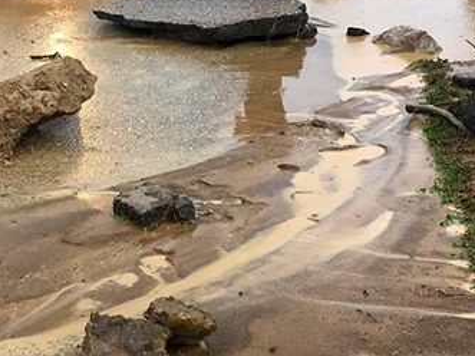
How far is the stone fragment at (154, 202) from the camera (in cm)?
387.7
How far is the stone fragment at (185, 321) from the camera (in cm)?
292.4
